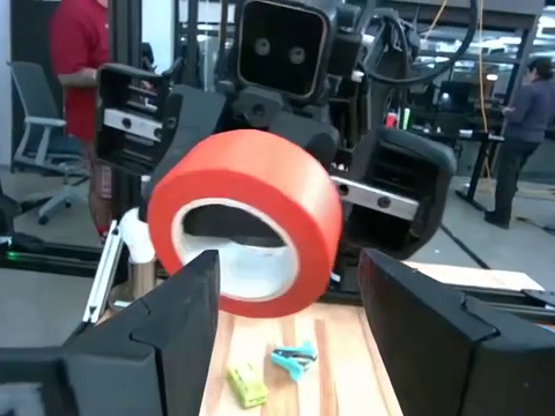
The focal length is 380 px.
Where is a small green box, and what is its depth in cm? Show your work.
Position in the image: (250, 388)
Endpoints: (235, 391), (259, 379)
Apparent size = sqrt((259 - 235)^2 + (391 - 379)^2) = 27 px
Physical size ≈ 3.0 cm
Distance from the camera = focal length * physical size / apparent size = 380 * 3.0 / 27 = 42.2 cm
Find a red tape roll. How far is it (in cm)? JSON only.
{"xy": [245, 171], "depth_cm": 10.5}
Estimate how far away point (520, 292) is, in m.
0.644
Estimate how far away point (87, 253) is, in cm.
65.7
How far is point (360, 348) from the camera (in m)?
0.511
